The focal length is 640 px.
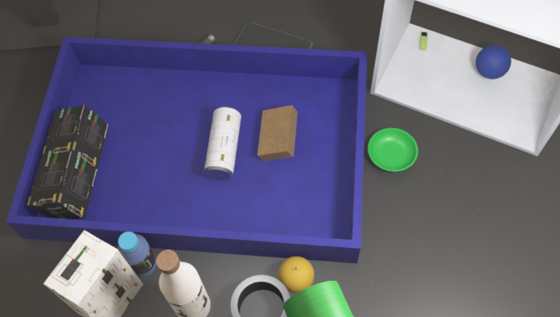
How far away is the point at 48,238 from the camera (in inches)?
45.07

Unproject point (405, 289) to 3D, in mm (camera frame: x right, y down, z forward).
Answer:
(213, 222, 1089)

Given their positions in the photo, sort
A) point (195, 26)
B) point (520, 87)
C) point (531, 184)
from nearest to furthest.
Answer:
1. point (531, 184)
2. point (520, 87)
3. point (195, 26)

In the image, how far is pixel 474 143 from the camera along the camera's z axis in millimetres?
1218

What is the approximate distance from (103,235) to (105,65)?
0.399m

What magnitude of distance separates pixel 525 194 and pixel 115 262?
2.381ft

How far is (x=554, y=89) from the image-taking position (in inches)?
49.58

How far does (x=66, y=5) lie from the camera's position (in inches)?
55.24

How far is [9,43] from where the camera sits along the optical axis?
1.359 meters

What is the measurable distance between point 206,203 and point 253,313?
0.220m

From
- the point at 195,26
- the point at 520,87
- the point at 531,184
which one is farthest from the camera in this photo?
the point at 195,26

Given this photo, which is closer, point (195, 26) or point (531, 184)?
point (531, 184)

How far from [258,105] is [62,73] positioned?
15.24 inches

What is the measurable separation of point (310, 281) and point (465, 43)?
0.609 metres

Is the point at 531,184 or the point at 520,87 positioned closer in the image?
the point at 531,184

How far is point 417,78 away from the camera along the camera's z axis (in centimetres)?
128.3

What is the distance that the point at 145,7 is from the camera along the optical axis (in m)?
1.407

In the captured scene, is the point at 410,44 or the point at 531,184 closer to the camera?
the point at 531,184

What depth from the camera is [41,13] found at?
4.413ft

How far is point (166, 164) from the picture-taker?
3.988 feet

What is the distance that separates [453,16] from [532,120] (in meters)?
0.289

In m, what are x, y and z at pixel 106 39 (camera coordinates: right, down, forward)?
(-0.344, -0.235, 1.271)

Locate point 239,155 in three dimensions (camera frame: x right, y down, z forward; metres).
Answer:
(-0.076, -0.005, 1.219)
